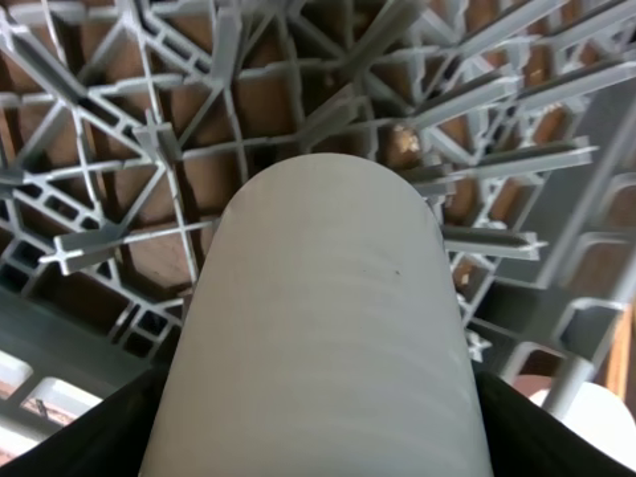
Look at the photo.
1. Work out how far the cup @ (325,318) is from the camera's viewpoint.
7.5 centimetres
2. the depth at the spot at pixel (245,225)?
10.0 centimetres
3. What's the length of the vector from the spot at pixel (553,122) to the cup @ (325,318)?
29.5 centimetres
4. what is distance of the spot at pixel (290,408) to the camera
6.3 centimetres
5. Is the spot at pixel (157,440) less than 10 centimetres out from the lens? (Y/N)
Y
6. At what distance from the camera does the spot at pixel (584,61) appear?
30.5 centimetres
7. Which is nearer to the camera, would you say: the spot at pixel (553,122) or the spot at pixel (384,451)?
the spot at pixel (384,451)
